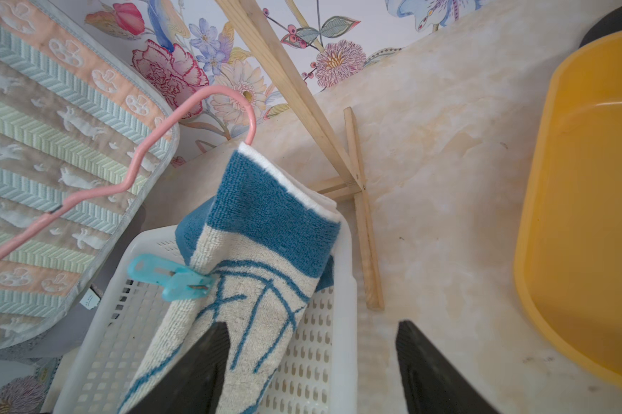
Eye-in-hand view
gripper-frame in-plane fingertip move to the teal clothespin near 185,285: left 80 mm, then down 21 mm
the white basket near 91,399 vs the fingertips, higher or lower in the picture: lower
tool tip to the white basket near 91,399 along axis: 94 mm
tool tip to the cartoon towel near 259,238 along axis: 82 mm
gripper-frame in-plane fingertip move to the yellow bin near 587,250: right 219 mm, then down 28 mm
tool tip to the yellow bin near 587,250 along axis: 93 mm
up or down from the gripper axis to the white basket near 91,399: down
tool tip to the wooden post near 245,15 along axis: 109 mm
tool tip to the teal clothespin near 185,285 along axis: 49 mm
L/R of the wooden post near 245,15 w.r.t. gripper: left
